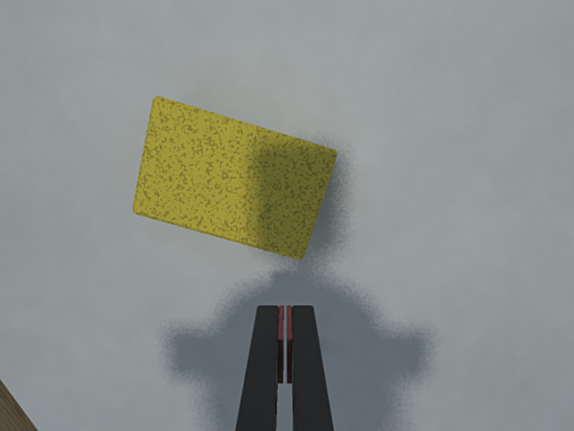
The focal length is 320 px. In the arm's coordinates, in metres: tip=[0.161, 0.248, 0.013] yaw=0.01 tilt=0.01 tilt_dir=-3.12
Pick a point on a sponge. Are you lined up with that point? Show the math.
Sponge: at (230, 179)
Going straight down, the gripper lands at: (286, 249)
Gap right in the image ≈ -0.028 m
Gap up in the image ≈ 0.044 m
Image right, in the arm's axes = (cos(yaw), sin(yaw)) = (cos(0.01), sin(0.01)) = (1.000, 0.010)
Image up, in the arm's axes = (-sin(yaw), cos(yaw)) = (-0.010, 1.000)
Move = gap right * image right + gap up * image up = -0.028 * (1.000, 0.010) + 0.044 * (-0.010, 1.000) = (-0.028, 0.044) m
Target = tip + move = (0.161, 0.248) + (-0.028, 0.044) = (0.133, 0.292) m
Distance to move = sqrt((-0.028)^2 + 0.044^2) = 0.052 m
Lined up (within 0.02 m)? 0.052 >= 0.02, so no
